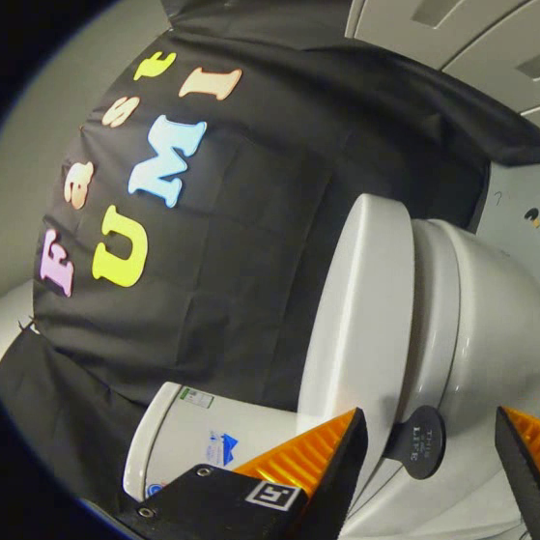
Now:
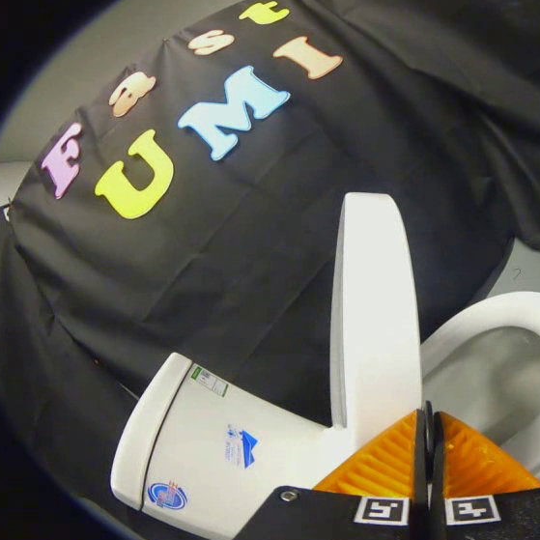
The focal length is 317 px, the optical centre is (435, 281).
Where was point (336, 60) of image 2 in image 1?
[236, 74]
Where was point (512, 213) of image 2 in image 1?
[471, 139]
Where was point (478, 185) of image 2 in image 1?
[423, 127]
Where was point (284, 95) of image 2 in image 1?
[201, 125]
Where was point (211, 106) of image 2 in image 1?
[147, 164]
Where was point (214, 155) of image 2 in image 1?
[169, 202]
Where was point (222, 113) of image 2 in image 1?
[159, 165]
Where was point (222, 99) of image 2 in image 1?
[153, 153]
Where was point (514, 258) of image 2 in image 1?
[493, 182]
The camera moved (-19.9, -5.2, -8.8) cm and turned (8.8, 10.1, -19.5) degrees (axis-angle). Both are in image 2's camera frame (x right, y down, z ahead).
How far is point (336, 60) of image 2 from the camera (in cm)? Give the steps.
Match in image 1: (236, 74)
Lens distortion: too large to triangulate
Depth ≈ 84.9 cm
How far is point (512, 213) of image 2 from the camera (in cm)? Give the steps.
Match in image 1: (471, 139)
Lens distortion: too large to triangulate
Depth ≈ 116.4 cm
